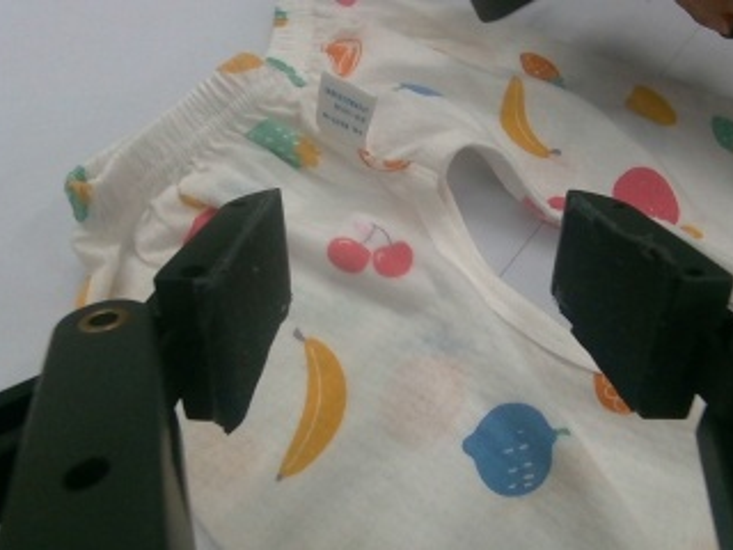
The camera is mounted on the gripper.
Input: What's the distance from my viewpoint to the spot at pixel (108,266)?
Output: approximately 18.1 cm
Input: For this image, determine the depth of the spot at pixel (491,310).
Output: approximately 18.9 cm
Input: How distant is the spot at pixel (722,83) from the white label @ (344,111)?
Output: approximately 23.7 cm
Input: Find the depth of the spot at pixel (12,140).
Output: approximately 20.6 cm
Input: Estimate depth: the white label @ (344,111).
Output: approximately 19.5 cm
